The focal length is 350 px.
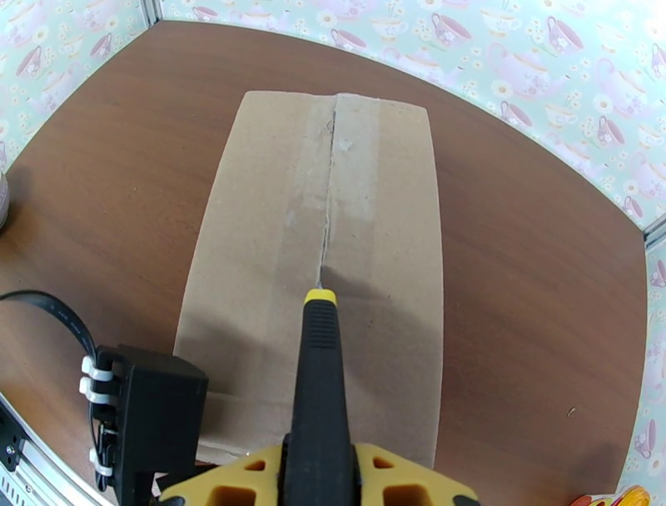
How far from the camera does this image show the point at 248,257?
172 millimetres

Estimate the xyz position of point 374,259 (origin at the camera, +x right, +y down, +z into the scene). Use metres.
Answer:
(0.026, -0.010, 0.173)

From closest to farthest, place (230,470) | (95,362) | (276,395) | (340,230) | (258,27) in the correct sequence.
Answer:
(230,470) < (95,362) < (276,395) < (340,230) < (258,27)

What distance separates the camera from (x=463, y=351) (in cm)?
33.3

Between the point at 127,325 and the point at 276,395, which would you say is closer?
the point at 276,395

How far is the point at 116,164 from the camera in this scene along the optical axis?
37.9cm

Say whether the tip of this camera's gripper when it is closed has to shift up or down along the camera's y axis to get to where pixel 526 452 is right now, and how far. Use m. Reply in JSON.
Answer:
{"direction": "down", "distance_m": 0.142}

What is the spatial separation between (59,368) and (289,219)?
31.5 centimetres

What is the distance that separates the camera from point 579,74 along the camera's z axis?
0.340m

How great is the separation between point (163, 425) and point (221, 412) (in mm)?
43

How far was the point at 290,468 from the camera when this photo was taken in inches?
2.56

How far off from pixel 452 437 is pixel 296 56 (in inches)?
22.44

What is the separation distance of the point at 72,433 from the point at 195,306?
10.57 inches

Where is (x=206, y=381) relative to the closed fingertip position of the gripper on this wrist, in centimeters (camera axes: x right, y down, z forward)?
(-4.3, -1.2, 2.7)

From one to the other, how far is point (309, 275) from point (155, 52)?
0.592 metres

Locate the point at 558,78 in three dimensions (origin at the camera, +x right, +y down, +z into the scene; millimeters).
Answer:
(374, -316, 373)

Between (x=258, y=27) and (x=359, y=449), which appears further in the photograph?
(x=258, y=27)

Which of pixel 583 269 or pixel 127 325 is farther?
pixel 583 269

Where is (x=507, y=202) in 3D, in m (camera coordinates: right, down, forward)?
(0.247, -0.102, 0.408)

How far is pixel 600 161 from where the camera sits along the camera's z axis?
0.442 meters

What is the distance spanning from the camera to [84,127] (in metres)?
0.403

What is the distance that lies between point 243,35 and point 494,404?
0.679 meters

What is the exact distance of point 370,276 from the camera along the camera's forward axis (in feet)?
0.557

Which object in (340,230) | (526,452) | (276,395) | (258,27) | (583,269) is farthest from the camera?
(258,27)

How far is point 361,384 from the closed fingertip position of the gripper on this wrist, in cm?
6.4

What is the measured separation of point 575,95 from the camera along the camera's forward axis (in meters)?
0.376

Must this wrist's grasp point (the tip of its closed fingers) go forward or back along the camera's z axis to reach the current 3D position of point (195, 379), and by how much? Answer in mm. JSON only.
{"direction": "forward", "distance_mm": 24}
